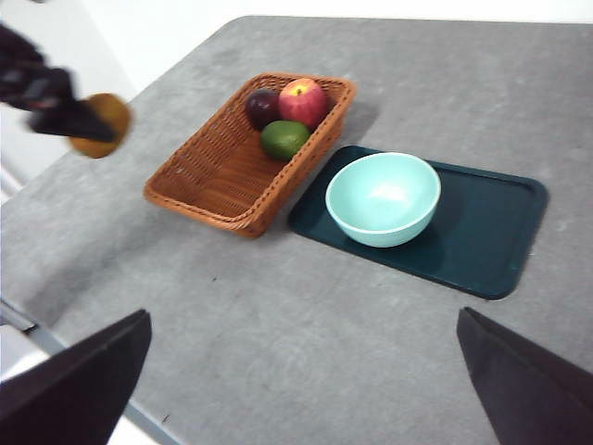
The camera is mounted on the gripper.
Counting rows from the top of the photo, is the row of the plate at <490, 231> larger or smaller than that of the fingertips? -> Smaller.
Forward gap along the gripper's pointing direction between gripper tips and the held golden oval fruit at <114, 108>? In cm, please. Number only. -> 33.9
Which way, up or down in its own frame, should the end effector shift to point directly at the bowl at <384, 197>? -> down
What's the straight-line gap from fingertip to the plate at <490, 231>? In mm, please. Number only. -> 376
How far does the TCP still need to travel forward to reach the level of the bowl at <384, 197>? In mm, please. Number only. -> 368
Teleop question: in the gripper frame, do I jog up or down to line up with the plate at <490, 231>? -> down
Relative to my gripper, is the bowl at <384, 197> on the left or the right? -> right
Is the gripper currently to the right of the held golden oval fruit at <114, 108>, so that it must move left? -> Yep.
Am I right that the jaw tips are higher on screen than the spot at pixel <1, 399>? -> Yep.
